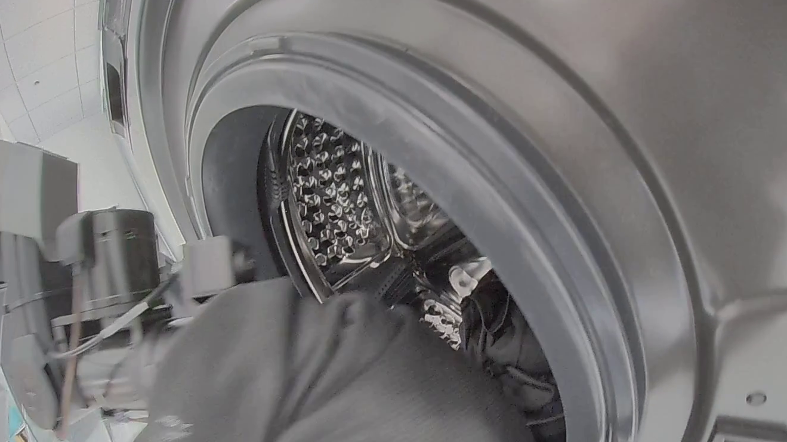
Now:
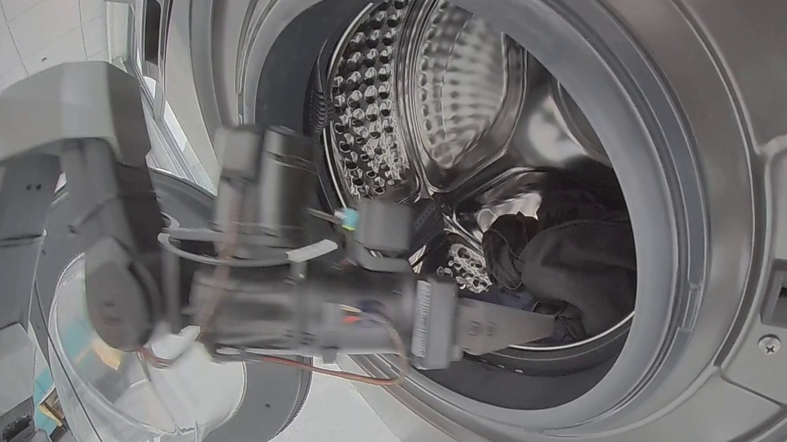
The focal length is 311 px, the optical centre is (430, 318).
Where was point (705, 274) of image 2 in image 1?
[634, 423]
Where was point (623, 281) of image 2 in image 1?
hidden
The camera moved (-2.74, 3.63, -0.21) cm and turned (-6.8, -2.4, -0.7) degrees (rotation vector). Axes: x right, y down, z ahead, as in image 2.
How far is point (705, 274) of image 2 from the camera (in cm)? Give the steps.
In image 1: (634, 423)
Lens distortion: too large to triangulate
Depth ≈ 8.0 cm
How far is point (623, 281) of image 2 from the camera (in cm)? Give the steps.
In image 1: hidden, so can't triangulate
Depth ≈ 22.0 cm
